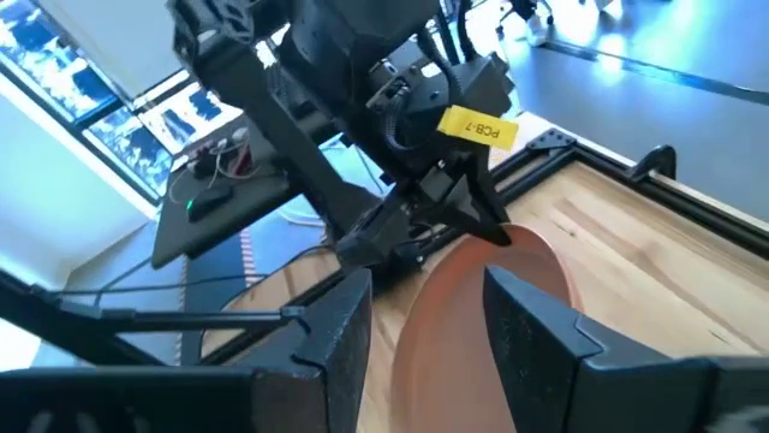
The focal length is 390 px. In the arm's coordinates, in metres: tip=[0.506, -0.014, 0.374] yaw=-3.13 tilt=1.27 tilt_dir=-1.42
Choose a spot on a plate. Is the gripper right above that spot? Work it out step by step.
Plate: pixel (463, 306)
Going straight down, the gripper lands: below the image
Offset right in the image ≈ -0.029 m
Offset up in the image ≈ 0.125 m
Image right, in the arm's axes = (cos(yaw), sin(yaw)) = (cos(-3.13), sin(-3.13)) = (-1.000, -0.012)
Image up, in the arm's axes = (-sin(yaw), cos(yaw)) = (0.012, -1.000)
Move = offset right · image right + offset up · image up = -0.029 · (-1.000, -0.012) + 0.125 · (0.012, -1.000) = (0.031, -0.125) m
New position = tip + move = (0.506, -0.014) + (0.031, -0.125) = (0.537, -0.139) m
Distance to move = √(0.031² + (-0.125)²) = 0.129 m
Lined up (within 0.02 m)? 0.129 ≥ 0.02, so no
